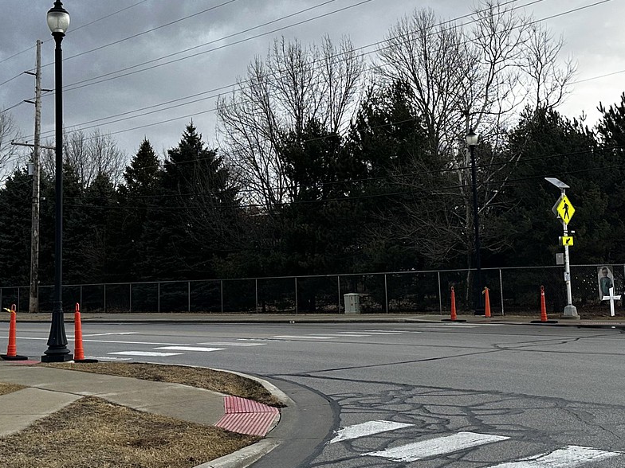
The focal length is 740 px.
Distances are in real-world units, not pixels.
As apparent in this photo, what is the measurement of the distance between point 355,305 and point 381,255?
2.79 meters

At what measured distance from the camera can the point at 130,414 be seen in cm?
858

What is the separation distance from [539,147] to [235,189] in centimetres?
2106

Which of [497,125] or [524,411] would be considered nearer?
[524,411]

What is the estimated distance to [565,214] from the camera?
84.6ft

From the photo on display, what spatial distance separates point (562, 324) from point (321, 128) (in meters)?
22.2

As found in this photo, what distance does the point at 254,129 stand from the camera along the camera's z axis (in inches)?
1798

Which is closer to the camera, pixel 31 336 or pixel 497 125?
pixel 31 336

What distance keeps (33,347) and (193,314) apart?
20.4 metres

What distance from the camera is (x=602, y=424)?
761 centimetres

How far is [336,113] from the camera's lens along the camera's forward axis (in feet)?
148

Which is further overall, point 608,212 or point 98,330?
point 608,212

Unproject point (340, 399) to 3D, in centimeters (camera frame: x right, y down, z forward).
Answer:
(37, 223, 1006)

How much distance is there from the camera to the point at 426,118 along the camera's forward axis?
128 feet

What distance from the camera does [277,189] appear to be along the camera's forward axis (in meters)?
45.2

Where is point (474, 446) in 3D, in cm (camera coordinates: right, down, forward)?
(151, 198, 691)

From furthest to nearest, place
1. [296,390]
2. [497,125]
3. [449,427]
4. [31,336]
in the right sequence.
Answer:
1. [497,125]
2. [31,336]
3. [296,390]
4. [449,427]

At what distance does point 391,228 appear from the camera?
124ft

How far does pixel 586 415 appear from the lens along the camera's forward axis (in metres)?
8.15

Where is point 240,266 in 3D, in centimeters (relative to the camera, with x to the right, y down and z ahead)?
(-404, 181, 4190)

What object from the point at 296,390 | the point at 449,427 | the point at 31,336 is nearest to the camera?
the point at 449,427

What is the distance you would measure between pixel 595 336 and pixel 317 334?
7.74 meters

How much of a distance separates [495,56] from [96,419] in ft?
114
